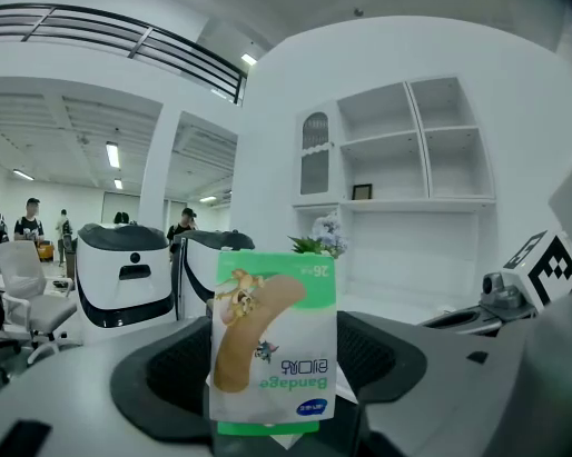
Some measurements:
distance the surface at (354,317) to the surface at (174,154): 3.618 m
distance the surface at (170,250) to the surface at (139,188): 4.117 m
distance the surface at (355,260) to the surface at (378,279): 0.177 m
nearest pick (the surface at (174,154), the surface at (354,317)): the surface at (354,317)
